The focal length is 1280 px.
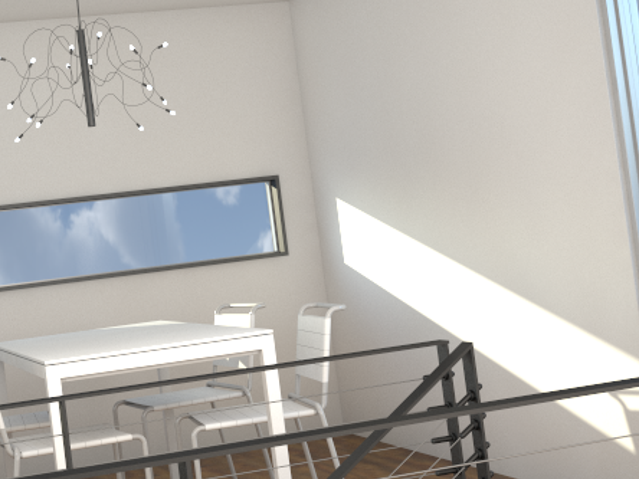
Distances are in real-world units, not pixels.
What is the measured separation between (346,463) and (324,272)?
362cm

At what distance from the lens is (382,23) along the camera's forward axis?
5534mm

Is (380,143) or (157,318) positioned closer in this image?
(380,143)

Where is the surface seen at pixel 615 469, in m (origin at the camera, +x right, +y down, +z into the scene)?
(0.95, 0.75, 4.33)

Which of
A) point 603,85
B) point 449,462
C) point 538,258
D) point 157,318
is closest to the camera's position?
point 603,85

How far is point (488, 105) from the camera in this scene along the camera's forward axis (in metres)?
4.79

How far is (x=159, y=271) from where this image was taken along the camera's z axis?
20.3ft

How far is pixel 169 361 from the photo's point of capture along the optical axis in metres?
3.76

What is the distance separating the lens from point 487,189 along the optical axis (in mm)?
4875

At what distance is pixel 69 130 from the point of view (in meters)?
6.08

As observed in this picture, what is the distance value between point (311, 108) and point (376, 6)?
948mm

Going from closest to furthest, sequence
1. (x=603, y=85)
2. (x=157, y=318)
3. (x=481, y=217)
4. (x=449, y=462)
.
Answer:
(x=603, y=85) < (x=481, y=217) < (x=449, y=462) < (x=157, y=318)

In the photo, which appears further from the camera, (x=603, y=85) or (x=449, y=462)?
(x=449, y=462)

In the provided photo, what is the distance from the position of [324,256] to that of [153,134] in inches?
41.8

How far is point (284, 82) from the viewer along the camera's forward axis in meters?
6.49

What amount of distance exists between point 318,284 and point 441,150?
5.02 ft

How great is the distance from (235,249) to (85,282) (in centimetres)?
81

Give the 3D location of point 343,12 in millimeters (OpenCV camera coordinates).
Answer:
(107, -1045, 5895)

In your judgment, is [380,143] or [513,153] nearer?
[513,153]

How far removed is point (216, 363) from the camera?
16.7ft

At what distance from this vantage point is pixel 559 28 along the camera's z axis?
431cm

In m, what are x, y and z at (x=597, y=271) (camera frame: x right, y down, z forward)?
(0.89, 0.10, 4.28)

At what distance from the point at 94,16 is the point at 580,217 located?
2.85 metres
